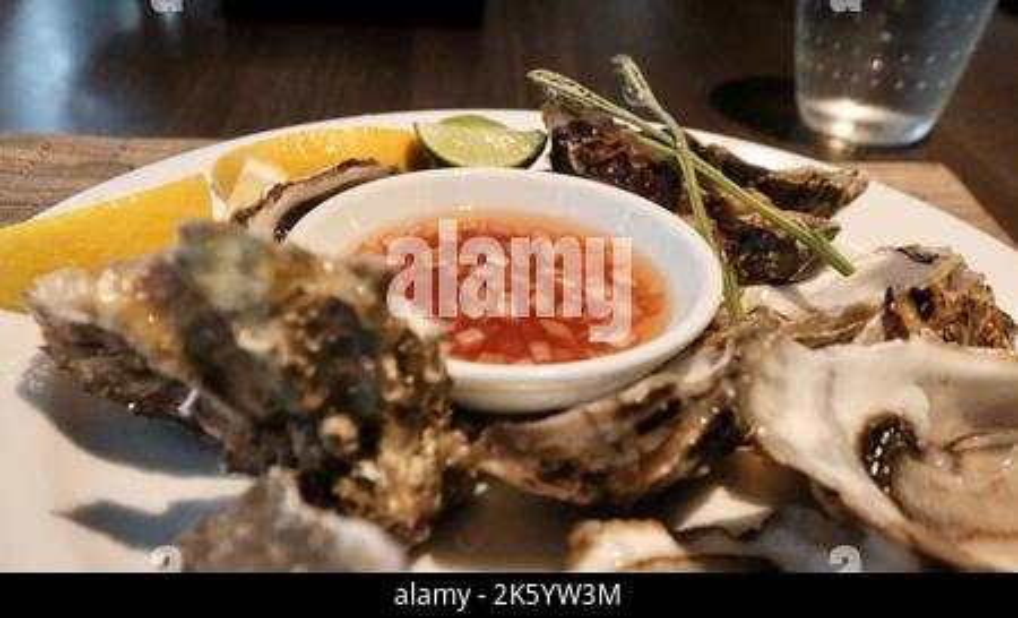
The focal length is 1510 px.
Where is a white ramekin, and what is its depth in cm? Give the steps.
Location: (557, 204)
Opposite edges: (322, 204), (711, 318)
Apparent size = √((711 − 322)² + (318 − 204)²) = 405 px
True size ≈ 8.9 cm
Depth = focal length × true size / apparent size = 1510 × 8.9 / 405 = 33.2 cm
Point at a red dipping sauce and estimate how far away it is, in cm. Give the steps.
Location: (532, 324)
Opposite edges: (358, 250), (666, 320)
Apparent size = √((666 − 358)² + (320 − 250)²) = 316 px
True size ≈ 6.4 cm
Depth = focal length × true size / apparent size = 1510 × 6.4 / 316 = 30.6 cm
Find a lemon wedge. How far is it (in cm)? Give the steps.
Location: (317, 152)
Opposite edges: (213, 166), (415, 141)
Apparent size = √((415 − 213)² + (166 − 141)²) = 204 px
True size ≈ 5.1 cm
Depth = focal length × true size / apparent size = 1510 × 5.1 / 204 = 37.7 cm
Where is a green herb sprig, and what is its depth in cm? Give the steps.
Location: (686, 166)
Opposite edges: (537, 69), (847, 275)
Apparent size = √((847 − 537)² + (275 − 69)²) = 372 px
True size ≈ 8.6 cm
Depth = focal length × true size / apparent size = 1510 × 8.6 / 372 = 34.9 cm
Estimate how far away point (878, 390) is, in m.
0.28
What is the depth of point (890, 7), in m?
0.47
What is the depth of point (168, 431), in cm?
29.7
